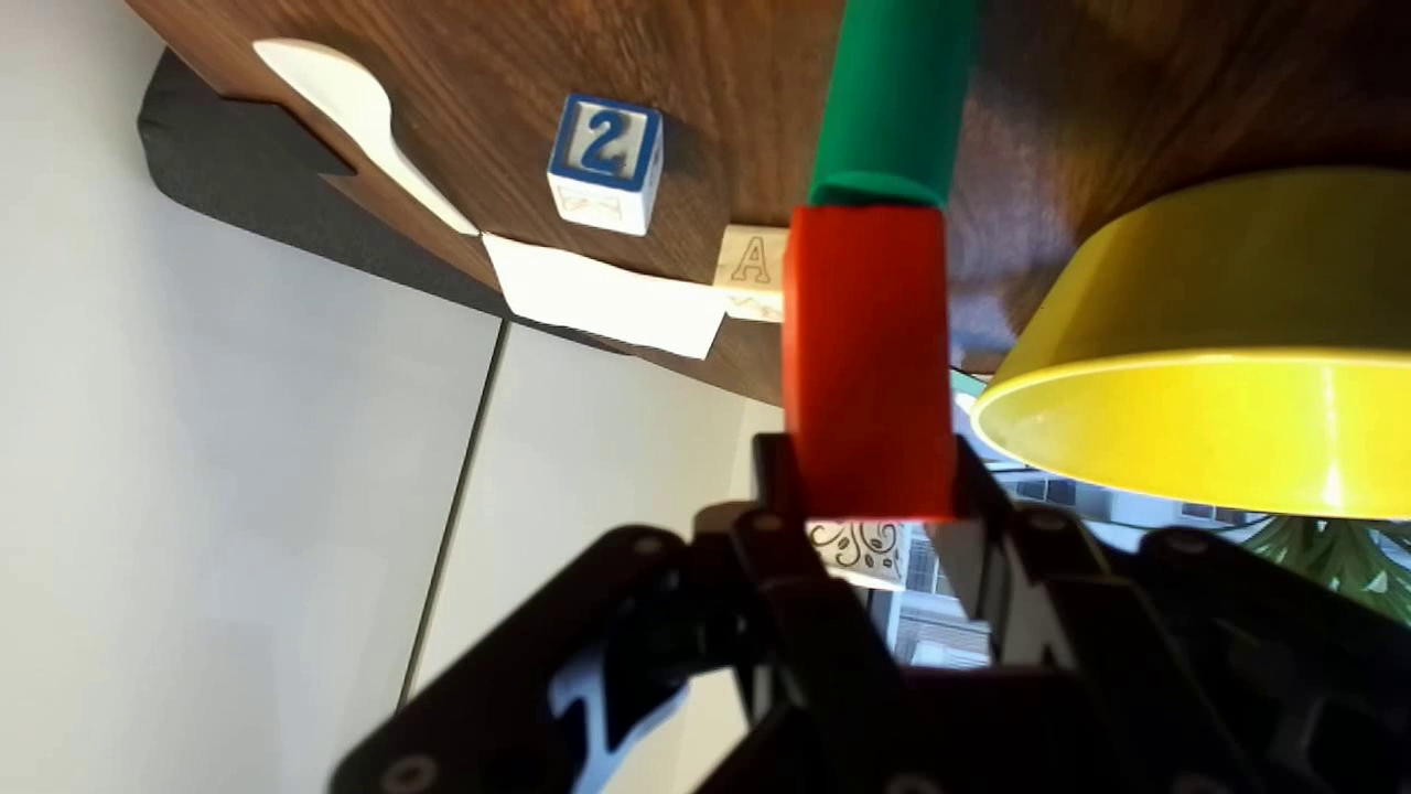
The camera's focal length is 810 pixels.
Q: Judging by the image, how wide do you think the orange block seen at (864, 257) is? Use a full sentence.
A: A grasp on the orange block seen at (864, 257) requires a jaw opening of about 3.1 centimeters.
